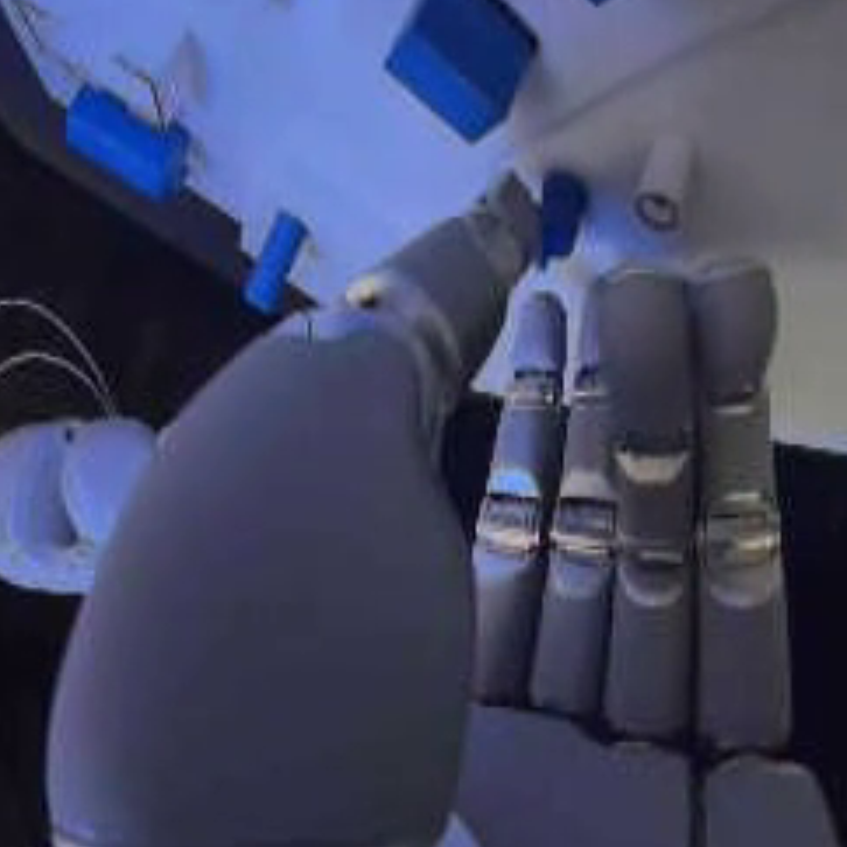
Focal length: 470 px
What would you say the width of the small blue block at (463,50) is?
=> 2.1 cm
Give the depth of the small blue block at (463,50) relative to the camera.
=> 6.9 cm
